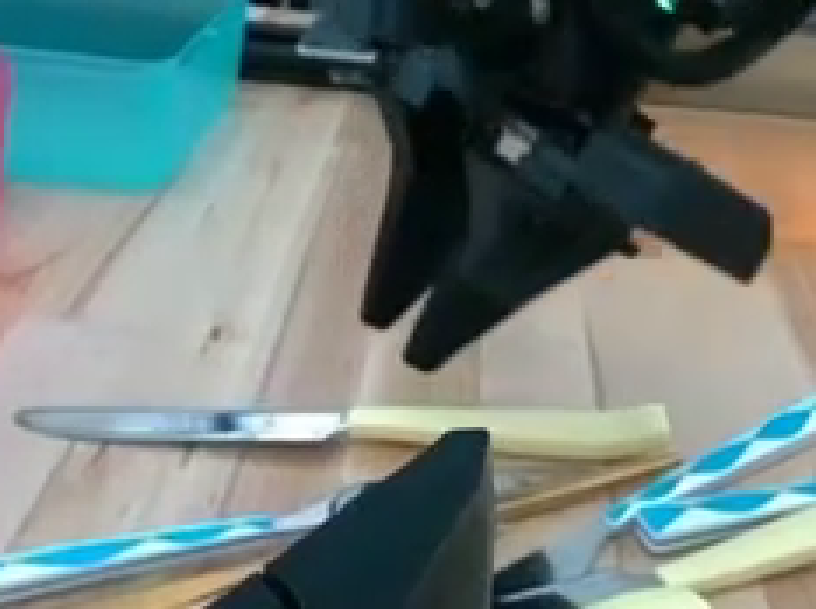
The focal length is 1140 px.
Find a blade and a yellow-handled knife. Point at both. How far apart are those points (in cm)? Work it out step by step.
Blade: at (110, 425), depth ≈ 36.7 cm
Yellow-handled knife: at (537, 432), depth ≈ 38.5 cm
Gap in the image plane ≈ 13.8 cm
Depth gap = 38.5 - 36.7 = 1.8 cm
Distance = √(gap in the image plane² + depth gap²) = √(13.8² + 1.8²) = 13.9 cm
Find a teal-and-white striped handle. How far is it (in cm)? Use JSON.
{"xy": [677, 523], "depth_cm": 34.5}
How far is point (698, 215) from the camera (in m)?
0.287
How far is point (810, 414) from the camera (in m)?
0.415
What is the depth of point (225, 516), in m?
0.334
